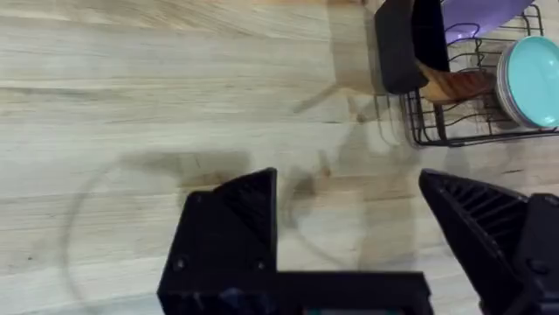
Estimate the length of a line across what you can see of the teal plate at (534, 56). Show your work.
Actual size ~ 16.2 cm
Edges: (533, 37), (533, 122)
Size in the image = 122 - 37 = 85 px
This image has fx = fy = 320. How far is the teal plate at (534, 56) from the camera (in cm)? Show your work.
Distance from the camera = focal length * actual size / size in the image = 320 * 16.2 / 85 = 61.0 cm
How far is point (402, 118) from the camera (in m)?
0.573
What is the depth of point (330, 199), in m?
0.519
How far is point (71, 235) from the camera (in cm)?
40.6
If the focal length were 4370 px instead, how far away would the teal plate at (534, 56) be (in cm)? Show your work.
Distance from the camera = focal length * actual size / size in the image = 4370 * 16.2 / 85 = 832.9 cm
